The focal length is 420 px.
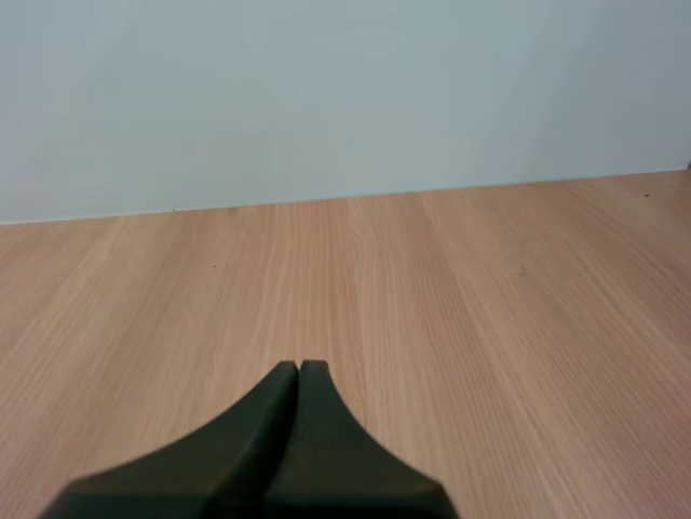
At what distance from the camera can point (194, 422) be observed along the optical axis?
25.3 centimetres

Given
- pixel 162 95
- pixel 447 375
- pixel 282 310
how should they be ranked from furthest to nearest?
pixel 162 95 > pixel 282 310 > pixel 447 375

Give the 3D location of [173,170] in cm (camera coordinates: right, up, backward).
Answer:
(-19.4, 10.4, -46.2)

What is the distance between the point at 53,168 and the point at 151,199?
10.4cm

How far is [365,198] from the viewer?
0.485 m

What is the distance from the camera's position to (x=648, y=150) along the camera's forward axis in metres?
0.482

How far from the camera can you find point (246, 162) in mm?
462

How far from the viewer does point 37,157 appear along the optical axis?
0.444 metres

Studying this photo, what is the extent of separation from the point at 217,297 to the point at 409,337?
0.164 metres

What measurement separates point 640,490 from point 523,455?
0.055 metres

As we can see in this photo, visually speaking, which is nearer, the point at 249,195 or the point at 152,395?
the point at 152,395

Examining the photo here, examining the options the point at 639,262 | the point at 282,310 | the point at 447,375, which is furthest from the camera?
the point at 639,262

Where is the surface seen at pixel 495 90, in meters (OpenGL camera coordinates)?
(0.153, 0.180, -0.432)

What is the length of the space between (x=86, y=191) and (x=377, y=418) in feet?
1.383

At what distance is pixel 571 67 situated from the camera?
1.389 feet

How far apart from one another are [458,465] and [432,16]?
378mm

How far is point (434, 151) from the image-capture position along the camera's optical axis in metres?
0.467

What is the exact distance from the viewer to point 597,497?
20.5cm

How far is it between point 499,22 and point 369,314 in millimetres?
306

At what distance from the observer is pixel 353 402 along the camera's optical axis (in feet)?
0.850

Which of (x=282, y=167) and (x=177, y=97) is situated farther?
(x=282, y=167)

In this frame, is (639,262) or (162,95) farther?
(162,95)

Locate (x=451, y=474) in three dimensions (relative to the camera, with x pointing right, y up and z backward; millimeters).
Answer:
(55, -111, -219)
